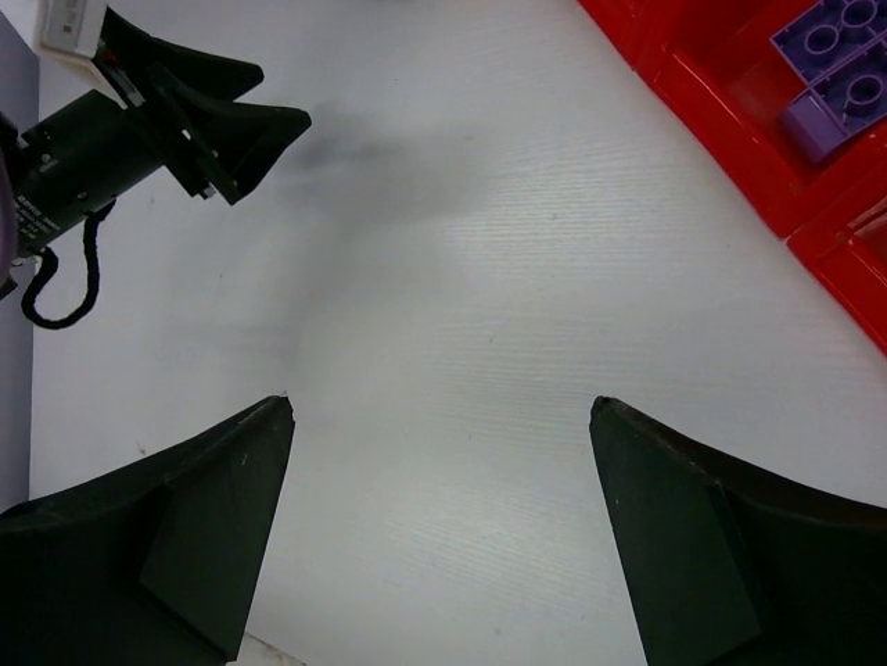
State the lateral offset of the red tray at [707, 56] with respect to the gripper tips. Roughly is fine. right 0.14m
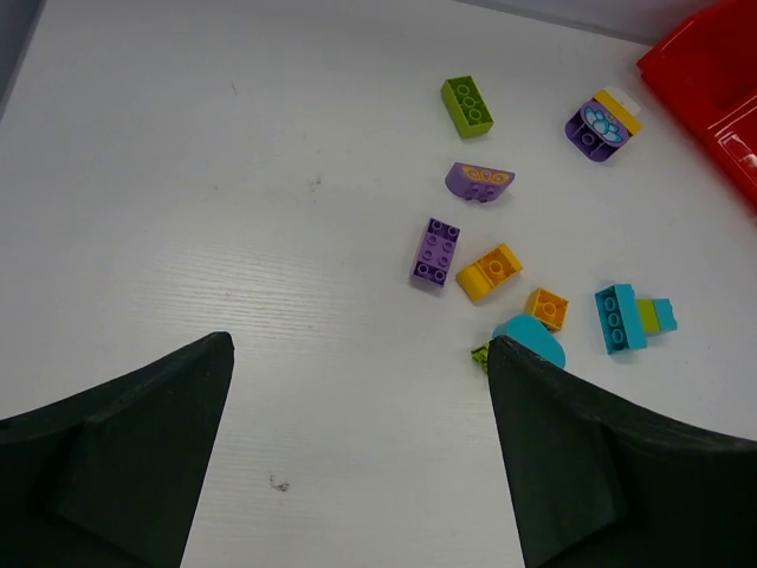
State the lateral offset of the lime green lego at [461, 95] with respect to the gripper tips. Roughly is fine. right 0.10m
